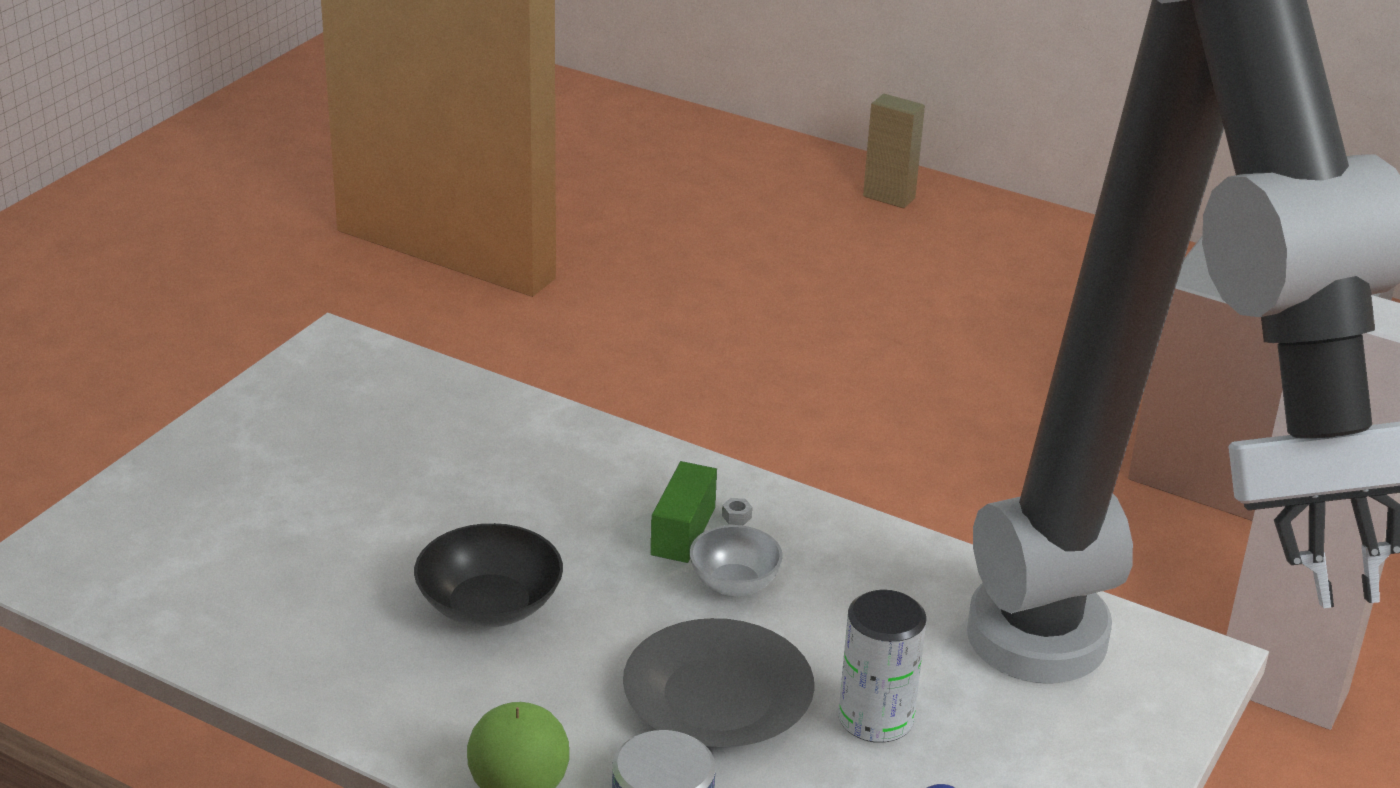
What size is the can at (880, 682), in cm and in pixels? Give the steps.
Physical span ~ 13.4 cm
Edge pixels: (875, 742), (889, 590)
Span in the image = sqrt((889 - 875)**2 + (742 - 590)**2) = 153 px
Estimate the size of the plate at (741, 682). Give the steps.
Physical span ~ 16.6 cm
Edge pixels: (623, 682), (813, 682)
Span in the image = 813 - 623 = 190 px
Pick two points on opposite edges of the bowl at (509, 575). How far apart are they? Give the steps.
Physical span ~ 13.5 cm
Edge pixels: (414, 575), (561, 575)
Span in the image = 561 - 414 = 147 px
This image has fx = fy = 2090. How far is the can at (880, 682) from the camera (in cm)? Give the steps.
Distance from the camera = focal length * physical span / span in the image = 2090 * 13.4 / 153 = 183.0 cm
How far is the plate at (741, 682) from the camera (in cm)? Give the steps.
Distance from the camera = focal length * physical span / span in the image = 2090 * 16.6 / 190 = 182.6 cm
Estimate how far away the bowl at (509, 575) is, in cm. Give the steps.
Distance from the camera = focal length * physical span / span in the image = 2090 * 13.5 / 147 = 191.9 cm
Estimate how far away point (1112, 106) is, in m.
4.24
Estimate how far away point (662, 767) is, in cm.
171.5
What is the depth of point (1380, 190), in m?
1.41
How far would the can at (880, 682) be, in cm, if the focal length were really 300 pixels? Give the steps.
Distance from the camera = focal length * physical span / span in the image = 300 * 13.4 / 153 = 26.3 cm
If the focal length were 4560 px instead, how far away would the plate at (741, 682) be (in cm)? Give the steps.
Distance from the camera = focal length * physical span / span in the image = 4560 * 16.6 / 190 = 398.4 cm
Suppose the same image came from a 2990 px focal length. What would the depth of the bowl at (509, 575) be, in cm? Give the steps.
Distance from the camera = focal length * physical span / span in the image = 2990 * 13.5 / 147 = 274.6 cm
